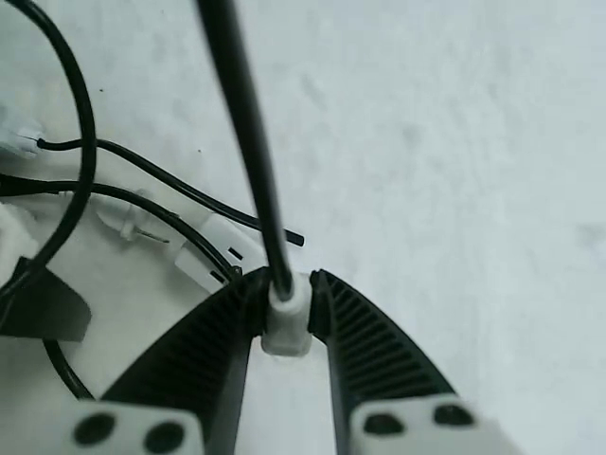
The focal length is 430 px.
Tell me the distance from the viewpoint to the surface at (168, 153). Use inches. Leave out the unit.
7.8
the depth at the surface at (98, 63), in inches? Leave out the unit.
7.9
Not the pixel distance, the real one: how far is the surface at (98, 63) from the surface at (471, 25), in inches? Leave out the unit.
6.9
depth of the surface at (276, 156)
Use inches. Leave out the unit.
7.8
